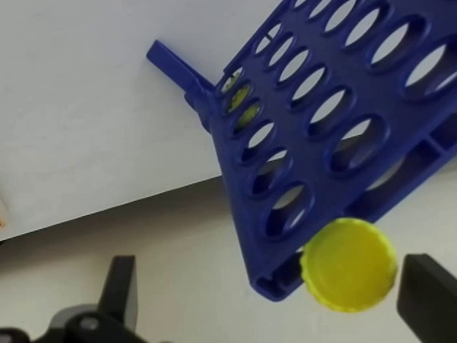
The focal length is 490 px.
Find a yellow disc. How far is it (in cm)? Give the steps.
Pixel: (350, 254)
Endpoints: (317, 234), (382, 299)
Span in pixels = √((382 − 317)² + (299 − 234)²) = 92 px
Real span ≈ 3.0 cm
Distance from the camera = focal length × real span / span in pixels = 490 × 3.0 / 92 = 16.0 cm
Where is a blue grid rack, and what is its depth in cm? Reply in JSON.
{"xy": [335, 128], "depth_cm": 19.1}
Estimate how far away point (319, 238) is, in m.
0.171
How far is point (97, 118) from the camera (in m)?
0.397
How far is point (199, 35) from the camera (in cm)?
36.8
